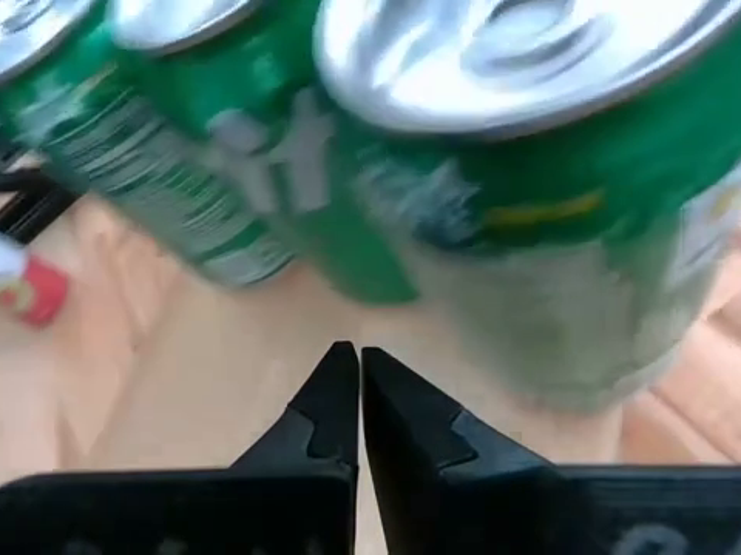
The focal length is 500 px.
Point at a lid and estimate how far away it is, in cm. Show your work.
Pixel: (491, 68)
Edge pixels: (320, 69), (673, 69)
Apparent size = 673 − 320 = 353 px
Physical size ≈ 4.2 cm
Distance from the camera = focal length × physical size ÷ apparent size = 500 × 4.2 ÷ 353 = 5.9 cm
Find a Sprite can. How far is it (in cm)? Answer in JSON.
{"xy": [561, 128], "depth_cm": 5.3}
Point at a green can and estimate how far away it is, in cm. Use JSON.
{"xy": [39, 54], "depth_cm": 12.1}
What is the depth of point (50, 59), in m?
0.123
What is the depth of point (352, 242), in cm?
13.7
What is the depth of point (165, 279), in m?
0.470
